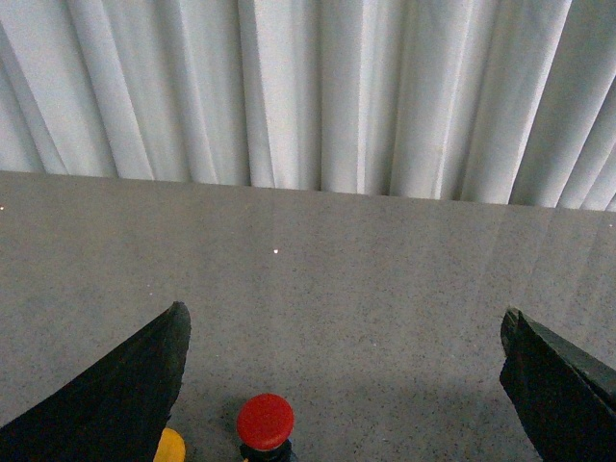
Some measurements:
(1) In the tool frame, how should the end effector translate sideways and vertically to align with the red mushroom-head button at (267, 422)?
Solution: 1.4 in left and 6.4 in down
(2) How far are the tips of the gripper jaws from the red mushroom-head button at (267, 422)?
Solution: 7.2 in
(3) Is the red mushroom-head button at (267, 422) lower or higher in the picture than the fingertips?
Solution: lower
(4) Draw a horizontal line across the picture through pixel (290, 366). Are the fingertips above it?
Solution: yes
